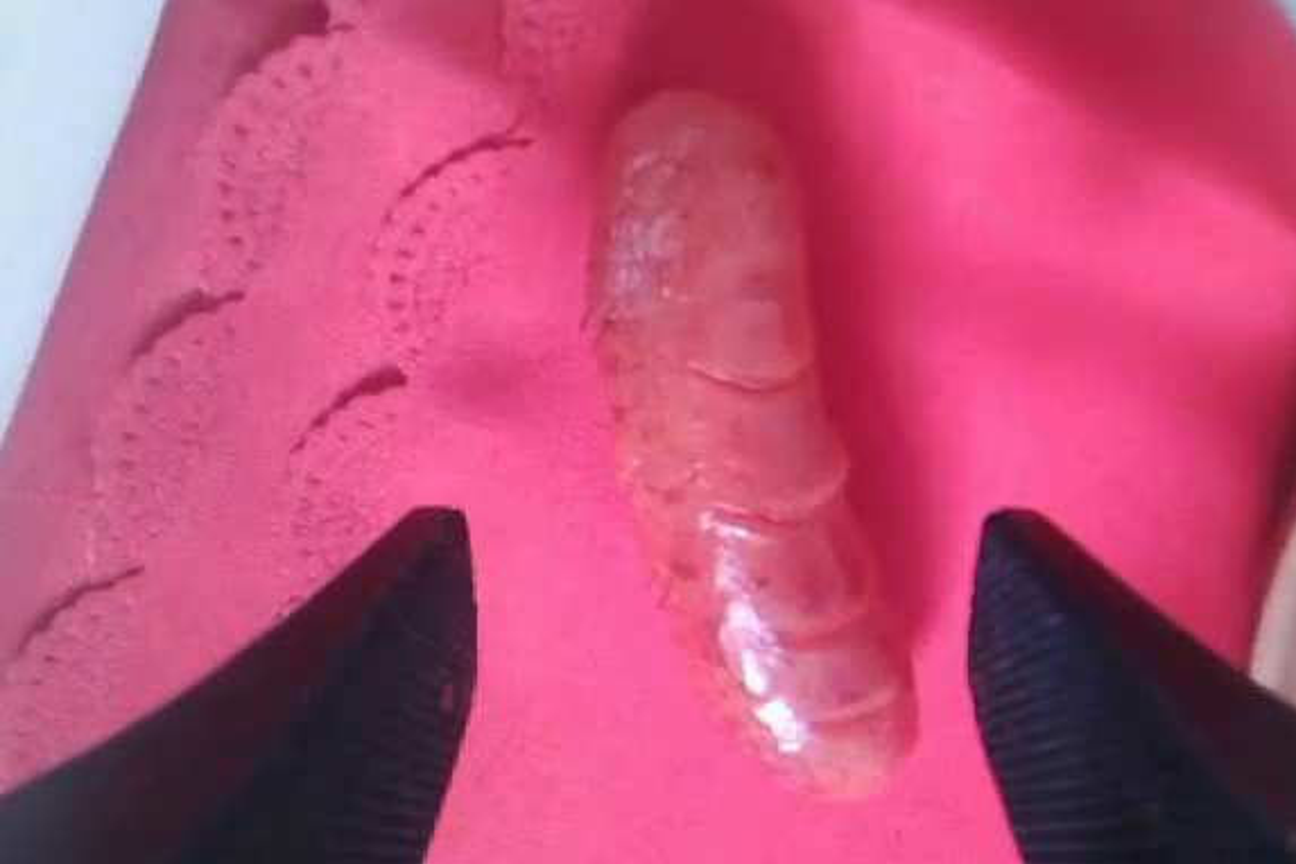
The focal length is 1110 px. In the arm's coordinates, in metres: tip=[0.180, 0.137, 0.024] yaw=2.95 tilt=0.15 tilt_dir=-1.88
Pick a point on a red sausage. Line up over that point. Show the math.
Red sausage: pixel (731, 458)
Going straight down, the gripper lands at: (728, 542)
Gap right in the picture ≈ 0.000 m
Gap up in the picture ≈ 0.010 m
Picture right, in the arm's axes = (cos(yaw), sin(yaw)) = (cos(2.95), sin(2.95)) = (-0.982, 0.190)
Picture up, in the arm's axes = (-sin(yaw), cos(yaw)) = (-0.190, -0.982)
Move = gap right × picture right + gap up × picture up = 0.000 × (-0.982, 0.190) + 0.010 × (-0.190, -0.982) = (-0.002, -0.010) m
New position = tip + move = (0.180, 0.137) + (-0.002, -0.010) = (0.178, 0.127) m
Length of the move = √((-0.002)² + (-0.010)²) = 0.010 m
Already lined up (within 0.02 m)? 0.010 < 0.02, so yes
